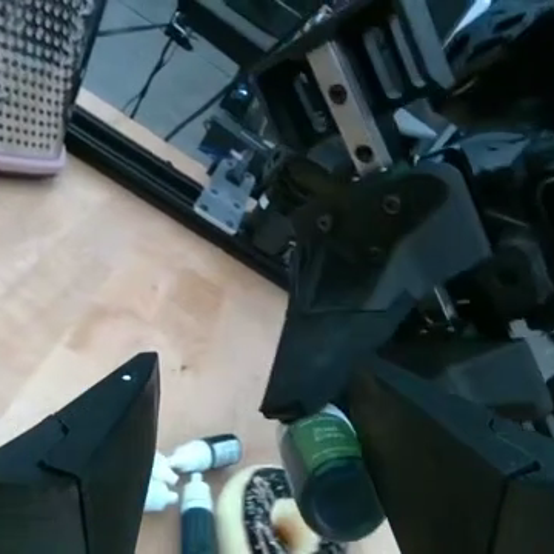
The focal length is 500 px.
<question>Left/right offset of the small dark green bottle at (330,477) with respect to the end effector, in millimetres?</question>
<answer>Something like 15mm to the right.</answer>
